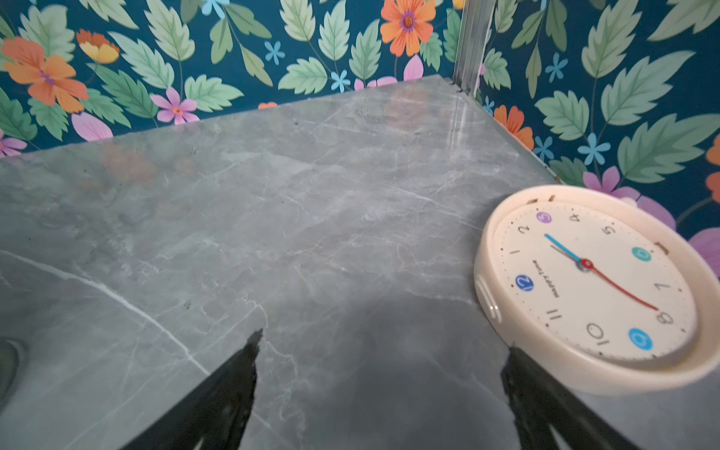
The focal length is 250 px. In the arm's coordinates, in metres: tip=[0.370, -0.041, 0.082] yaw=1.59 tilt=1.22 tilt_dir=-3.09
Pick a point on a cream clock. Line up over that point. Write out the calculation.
Cream clock: pixel (591, 288)
Going straight down, the gripper lands at: (382, 402)
Error right in the image ≈ 0.130 m
Error up in the image ≈ 0.050 m
Image right, in the arm's axes = (cos(yaw), sin(yaw)) = (cos(1.59), sin(1.59)) = (-0.019, 1.000)
Image up, in the arm's axes = (-sin(yaw), cos(yaw)) = (-1.000, -0.019)
Move = error right × image right + error up × image up = 0.130 × (-0.019, 1.000) + 0.050 × (-1.000, -0.019) = (-0.052, 0.129) m
Goal = tip + move = (0.370, -0.041) + (-0.052, 0.129) = (0.318, 0.088) m
Distance to move = √((-0.052)² + 0.129²) = 0.139 m
Lined up already (within 0.02 m)? 0.139 ≥ 0.02, so no
